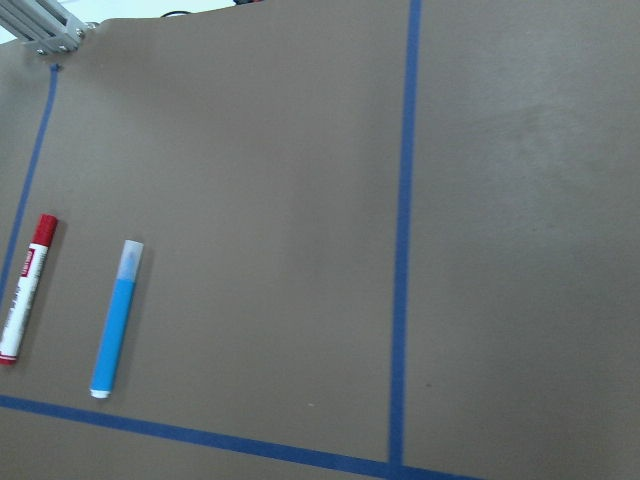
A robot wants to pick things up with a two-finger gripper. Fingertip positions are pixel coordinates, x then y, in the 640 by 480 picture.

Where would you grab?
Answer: [[105, 315], [137, 319]]

